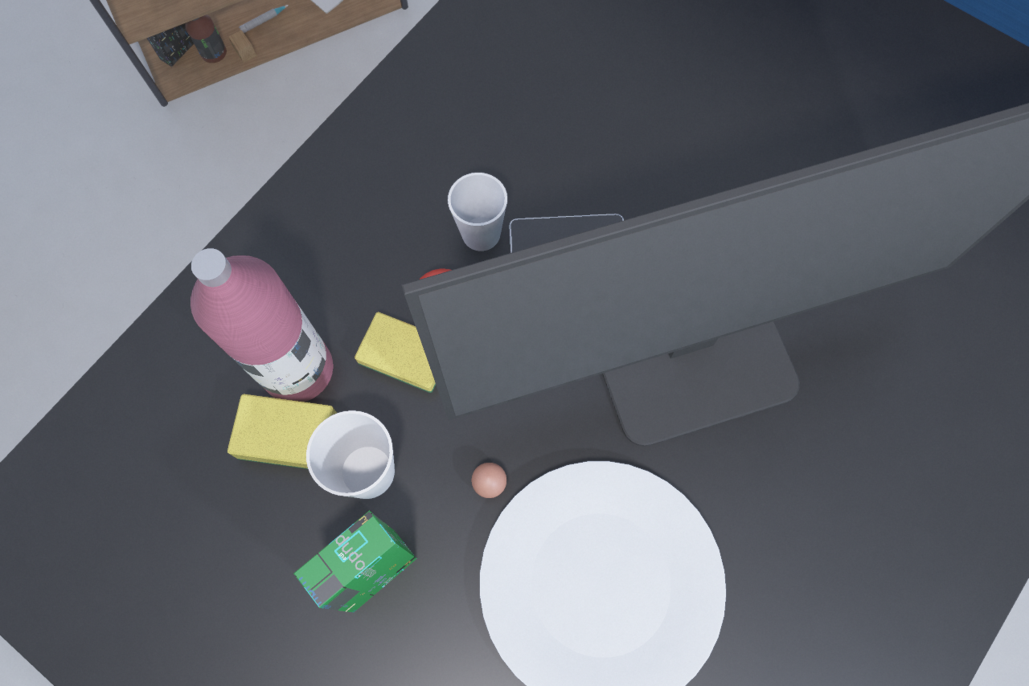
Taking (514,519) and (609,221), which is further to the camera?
(609,221)

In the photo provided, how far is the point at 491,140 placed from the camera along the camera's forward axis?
1.150 metres

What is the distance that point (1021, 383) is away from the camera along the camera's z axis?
1.037 metres

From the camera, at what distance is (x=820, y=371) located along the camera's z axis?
41.13 inches

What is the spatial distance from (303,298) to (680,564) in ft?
1.806

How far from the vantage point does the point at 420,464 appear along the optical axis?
1014mm

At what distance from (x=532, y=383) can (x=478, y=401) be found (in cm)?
6.0

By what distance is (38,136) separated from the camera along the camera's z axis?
2.009 metres

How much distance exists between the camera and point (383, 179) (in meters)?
1.134

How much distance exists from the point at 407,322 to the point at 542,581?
1.143 feet

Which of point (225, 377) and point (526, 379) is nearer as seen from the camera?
point (526, 379)

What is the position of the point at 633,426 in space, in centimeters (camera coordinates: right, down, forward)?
(13.9, 9.7, 101.5)

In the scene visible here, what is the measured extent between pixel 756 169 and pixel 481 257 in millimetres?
376

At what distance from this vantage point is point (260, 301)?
808mm

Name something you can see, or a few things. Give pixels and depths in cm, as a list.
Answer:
- ball (489, 479): 96.7 cm

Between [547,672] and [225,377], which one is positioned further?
[225,377]

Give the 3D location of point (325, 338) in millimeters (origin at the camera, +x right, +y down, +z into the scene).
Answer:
(-231, -5, 1064)

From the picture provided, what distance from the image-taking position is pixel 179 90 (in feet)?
6.681
